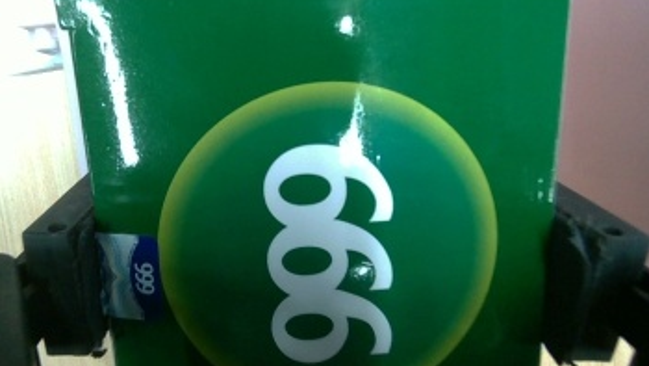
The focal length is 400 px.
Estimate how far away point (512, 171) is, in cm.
6.6
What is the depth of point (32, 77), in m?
0.21
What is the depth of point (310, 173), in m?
0.07
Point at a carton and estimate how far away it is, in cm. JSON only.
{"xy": [325, 110], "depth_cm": 6.4}
